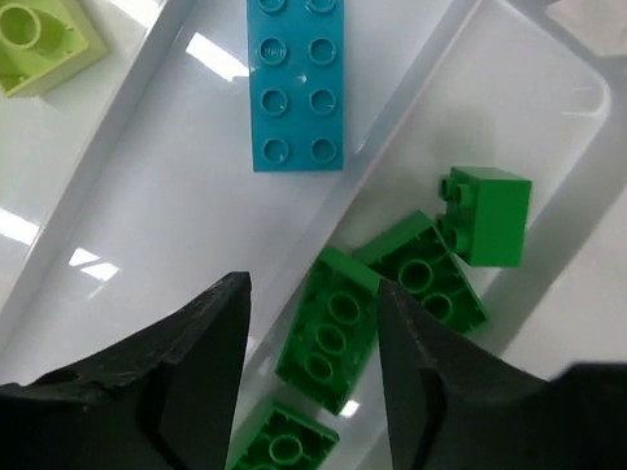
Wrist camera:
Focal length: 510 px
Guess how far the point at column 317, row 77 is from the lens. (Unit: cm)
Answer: Its depth is about 16.9 cm.
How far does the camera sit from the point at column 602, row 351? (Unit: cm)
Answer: It's about 22.9 cm away.
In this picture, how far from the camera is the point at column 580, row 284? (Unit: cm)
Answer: About 22.0 cm from the camera.
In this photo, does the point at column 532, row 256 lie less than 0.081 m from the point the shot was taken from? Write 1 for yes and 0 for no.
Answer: 0
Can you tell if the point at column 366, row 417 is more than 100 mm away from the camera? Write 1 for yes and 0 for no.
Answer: 1
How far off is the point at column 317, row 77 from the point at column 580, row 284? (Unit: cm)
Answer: About 14.8 cm.
